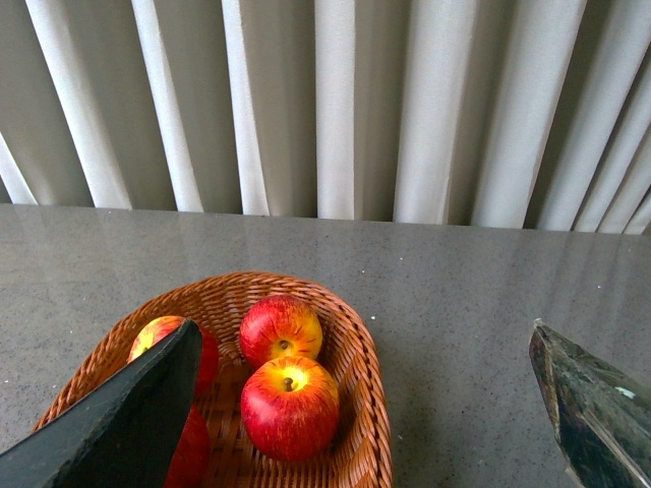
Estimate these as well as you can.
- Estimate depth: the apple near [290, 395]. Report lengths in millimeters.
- 274mm
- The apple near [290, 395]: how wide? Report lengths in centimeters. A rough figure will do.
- 7cm
